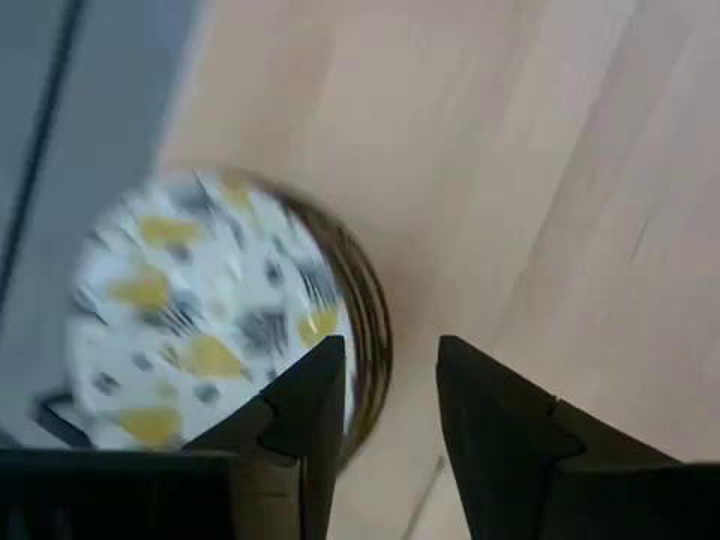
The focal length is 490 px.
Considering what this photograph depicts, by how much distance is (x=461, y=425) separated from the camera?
87mm

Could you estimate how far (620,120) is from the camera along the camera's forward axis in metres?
0.33

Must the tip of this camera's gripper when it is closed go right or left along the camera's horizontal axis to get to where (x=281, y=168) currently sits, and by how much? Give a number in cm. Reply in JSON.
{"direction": "left", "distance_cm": 4.5}

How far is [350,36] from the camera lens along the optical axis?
0.23 meters

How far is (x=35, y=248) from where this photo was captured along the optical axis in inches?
53.94

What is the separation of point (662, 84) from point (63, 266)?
1.47 meters

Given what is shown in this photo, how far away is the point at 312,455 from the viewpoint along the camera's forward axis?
2.90 inches

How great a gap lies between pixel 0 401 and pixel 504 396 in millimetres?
1801

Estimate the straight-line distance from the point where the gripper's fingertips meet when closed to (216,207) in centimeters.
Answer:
12.3

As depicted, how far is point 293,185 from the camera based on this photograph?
0.24 metres

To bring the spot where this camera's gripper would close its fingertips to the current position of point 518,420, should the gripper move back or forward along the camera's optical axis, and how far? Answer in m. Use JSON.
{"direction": "back", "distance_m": 0.042}

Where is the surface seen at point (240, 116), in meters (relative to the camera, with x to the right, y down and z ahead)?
(-0.061, -0.079, 0.247)

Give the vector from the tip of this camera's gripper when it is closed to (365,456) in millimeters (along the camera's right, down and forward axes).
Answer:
(-3, 69, 122)

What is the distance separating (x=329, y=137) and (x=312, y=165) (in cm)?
1.6

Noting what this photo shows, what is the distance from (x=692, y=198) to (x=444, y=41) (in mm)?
213

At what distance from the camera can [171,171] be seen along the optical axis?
0.26 metres

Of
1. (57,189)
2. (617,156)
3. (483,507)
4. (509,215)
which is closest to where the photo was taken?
(483,507)

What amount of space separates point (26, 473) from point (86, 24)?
1601 millimetres

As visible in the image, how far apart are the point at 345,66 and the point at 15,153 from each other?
60.83 inches

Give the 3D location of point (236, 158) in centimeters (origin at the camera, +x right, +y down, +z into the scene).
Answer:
(-6.4, -5.8, 24.8)

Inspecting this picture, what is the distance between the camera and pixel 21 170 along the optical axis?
4.505 ft

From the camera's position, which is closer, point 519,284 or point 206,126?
point 206,126

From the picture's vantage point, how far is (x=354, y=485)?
0.23 m

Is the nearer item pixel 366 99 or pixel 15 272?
pixel 366 99

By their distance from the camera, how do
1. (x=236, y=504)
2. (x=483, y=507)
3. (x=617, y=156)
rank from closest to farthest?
(x=236, y=504)
(x=483, y=507)
(x=617, y=156)

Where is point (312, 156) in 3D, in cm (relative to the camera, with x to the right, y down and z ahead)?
(-2.3, -5.5, 23.6)

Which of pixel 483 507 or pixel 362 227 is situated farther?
pixel 362 227
